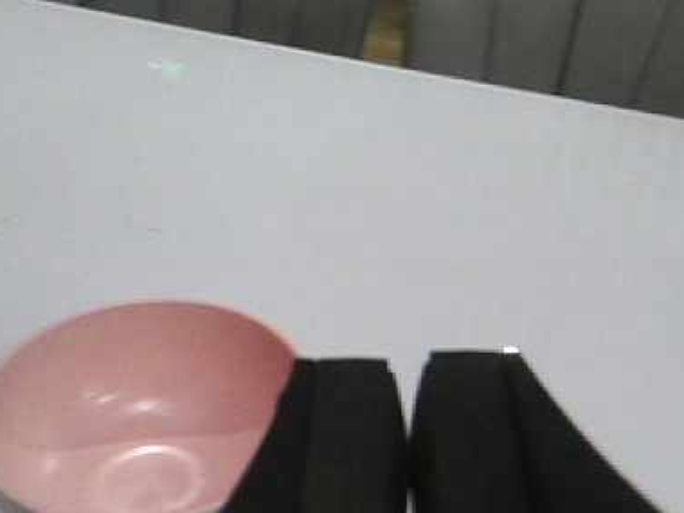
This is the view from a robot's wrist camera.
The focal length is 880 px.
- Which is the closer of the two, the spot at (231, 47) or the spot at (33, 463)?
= spot at (33, 463)
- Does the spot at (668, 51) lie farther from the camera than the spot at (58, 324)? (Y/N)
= Y
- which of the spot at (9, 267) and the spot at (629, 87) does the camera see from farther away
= spot at (629, 87)
